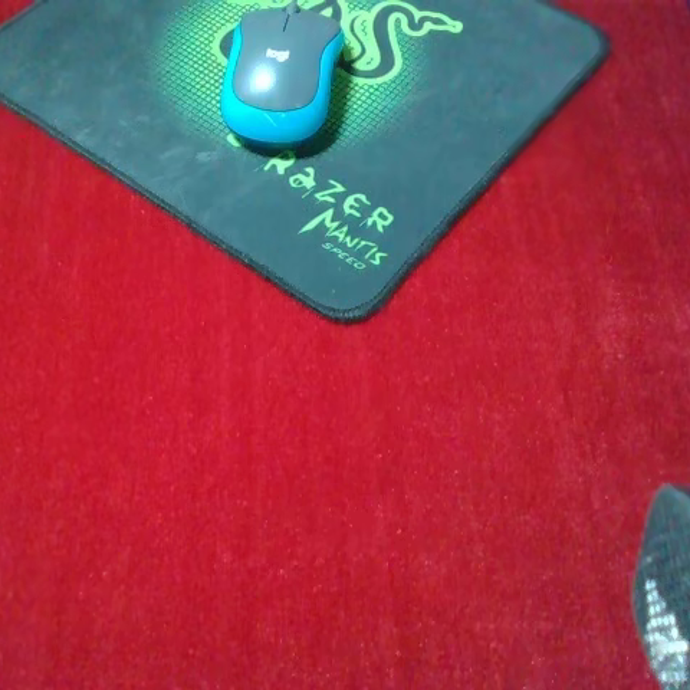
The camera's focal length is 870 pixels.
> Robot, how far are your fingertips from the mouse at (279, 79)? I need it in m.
0.342
